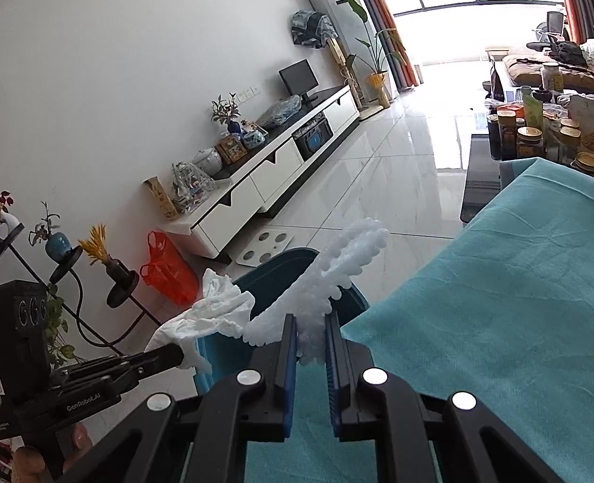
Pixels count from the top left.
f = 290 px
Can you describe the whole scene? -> The view is tilted and looks across a bright room with shiny pale floor tiles, a long low cabinet along the wall and several plants. In the foreground, a dark gripper holds a bumpy white object above a bin, while another gripping device at the left holds a crumpled white item. A teal cloth covers the surface on the right, with jars and other containers beyond it.
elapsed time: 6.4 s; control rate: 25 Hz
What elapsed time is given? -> The elapsed time is 6.4 s.
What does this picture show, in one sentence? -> A dark two-jawed gripper holds a bumpy, translucent white object over a bin beside a cloth-covered table in a bright living room.
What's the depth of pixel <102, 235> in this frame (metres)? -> 1.26 m
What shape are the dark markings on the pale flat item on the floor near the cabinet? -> Round
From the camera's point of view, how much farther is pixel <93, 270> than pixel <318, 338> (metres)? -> 1.22 m
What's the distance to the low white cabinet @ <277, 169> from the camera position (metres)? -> 1.86 m
